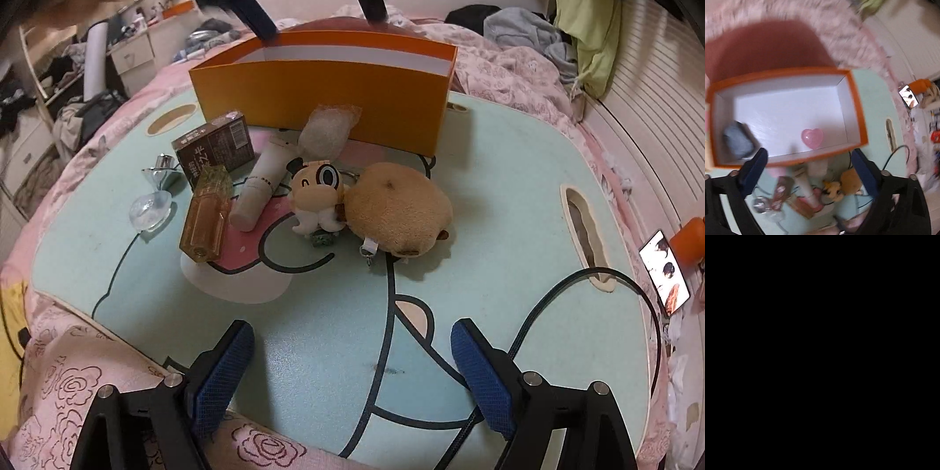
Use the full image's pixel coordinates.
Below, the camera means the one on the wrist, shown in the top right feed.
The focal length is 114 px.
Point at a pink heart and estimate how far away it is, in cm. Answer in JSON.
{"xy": [812, 137], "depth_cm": 18.6}
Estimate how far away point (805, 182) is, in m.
0.182
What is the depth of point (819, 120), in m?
0.200
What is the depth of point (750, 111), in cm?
19.5
